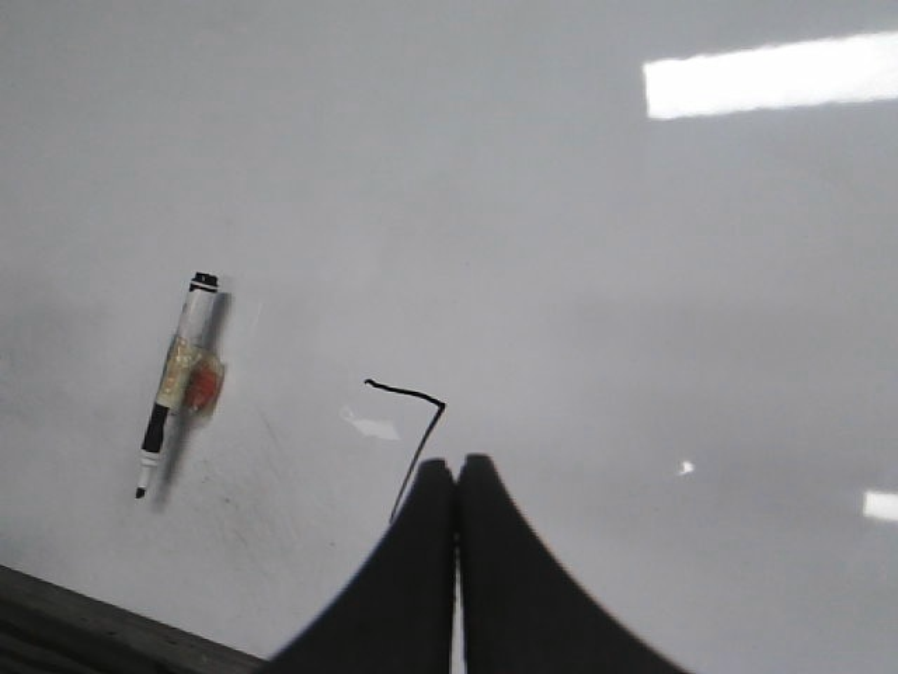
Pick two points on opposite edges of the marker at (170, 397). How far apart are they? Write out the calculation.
True span ≈ 13.6 cm
Endpoints: (139, 497), (210, 275)
Apparent span = √((210 - 139)² + (497 - 275)²) = 233 px
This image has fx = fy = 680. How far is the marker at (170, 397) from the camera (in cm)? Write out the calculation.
Distance = focal length · true span / apparent span = 680 · 13.6 / 233 = 39.7 cm
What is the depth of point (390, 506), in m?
0.36
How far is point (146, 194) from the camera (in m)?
0.48
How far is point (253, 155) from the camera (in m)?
0.44
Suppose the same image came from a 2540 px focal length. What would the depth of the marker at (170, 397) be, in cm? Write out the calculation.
Distance = focal length · true span / apparent span = 2540 · 13.6 / 233 = 148.3 cm
